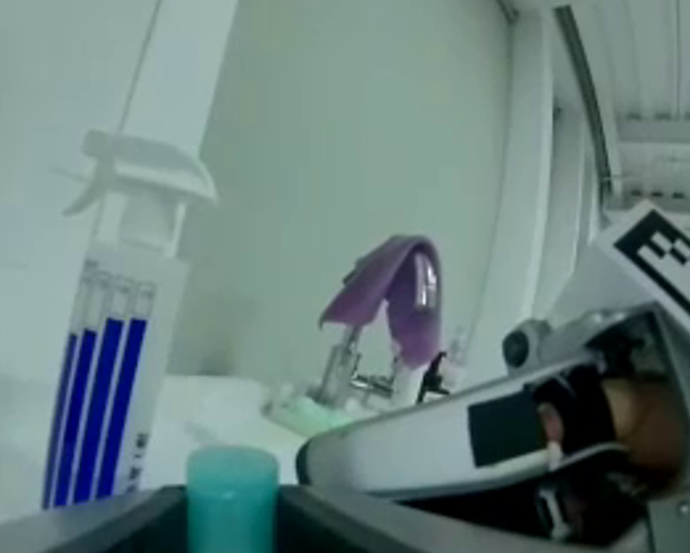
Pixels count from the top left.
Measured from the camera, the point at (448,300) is 144.1 centimeters away.
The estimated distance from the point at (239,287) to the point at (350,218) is 34.5 centimeters.
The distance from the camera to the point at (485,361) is 169.8 centimeters.
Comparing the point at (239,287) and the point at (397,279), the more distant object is the point at (239,287).
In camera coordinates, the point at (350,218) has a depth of 92.9 centimeters.
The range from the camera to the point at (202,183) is 20.4 centimeters.
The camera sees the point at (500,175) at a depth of 176.8 centimeters.
